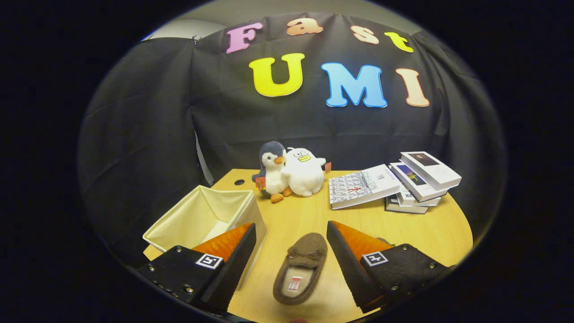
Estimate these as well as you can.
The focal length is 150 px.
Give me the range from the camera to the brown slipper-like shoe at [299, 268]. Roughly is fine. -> Measured from the camera, the brown slipper-like shoe at [299, 268] is 264 millimetres away.
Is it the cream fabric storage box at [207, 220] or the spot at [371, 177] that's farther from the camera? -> In this photo, of the cream fabric storage box at [207, 220] and the spot at [371, 177], the more distant one is the spot at [371, 177].
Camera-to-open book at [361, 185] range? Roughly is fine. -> The open book at [361, 185] is at a depth of 457 millimetres.
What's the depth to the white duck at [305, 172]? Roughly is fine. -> Measured from the camera, the white duck at [305, 172] is 510 millimetres away.
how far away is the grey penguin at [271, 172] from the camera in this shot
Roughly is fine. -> From where the picture was taken, the grey penguin at [271, 172] is about 519 millimetres away.
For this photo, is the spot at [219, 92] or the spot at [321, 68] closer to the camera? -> Of the spot at [219, 92] and the spot at [321, 68], the shallower in depth is the spot at [321, 68].
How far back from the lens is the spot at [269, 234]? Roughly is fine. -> The spot at [269, 234] lies at roughly 389 millimetres from the camera.
